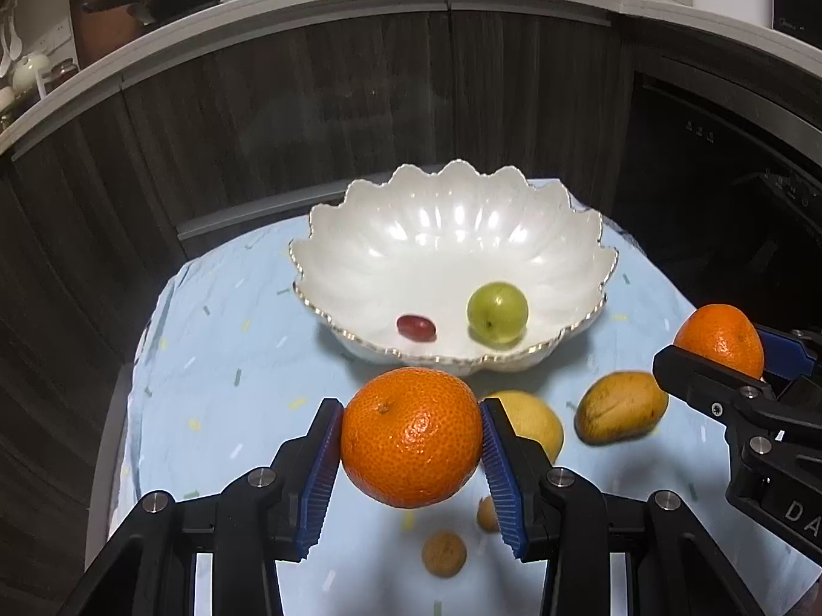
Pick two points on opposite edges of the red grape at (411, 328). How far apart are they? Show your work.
Actual size ≈ 3.2 cm
Edge pixels: (397, 327), (436, 330)
Size in pixels = √((436 − 397)² + (330 − 327)²) = 39 px
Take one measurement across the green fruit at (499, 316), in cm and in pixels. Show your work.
Actual size ≈ 4.7 cm
Edge pixels: (467, 316), (528, 316)
Size in pixels = 528 − 467 = 61 px
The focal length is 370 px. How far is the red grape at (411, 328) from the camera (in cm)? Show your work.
Distance from the camera = focal length × actual size ÷ size in pixels = 370 × 3.2 ÷ 39 = 30.4 cm
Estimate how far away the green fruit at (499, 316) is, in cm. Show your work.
Distance from the camera = focal length × actual size ÷ size in pixels = 370 × 4.7 ÷ 61 = 28.5 cm
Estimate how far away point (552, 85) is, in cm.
59.8
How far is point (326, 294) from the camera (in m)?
0.309
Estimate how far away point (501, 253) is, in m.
0.385
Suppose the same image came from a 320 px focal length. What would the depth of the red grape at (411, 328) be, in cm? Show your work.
Distance from the camera = focal length × actual size ÷ size in pixels = 320 × 3.2 ÷ 39 = 26.3 cm
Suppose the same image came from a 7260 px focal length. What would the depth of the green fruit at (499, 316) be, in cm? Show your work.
Distance from the camera = focal length × actual size ÷ size in pixels = 7260 × 4.7 ÷ 61 = 559.4 cm
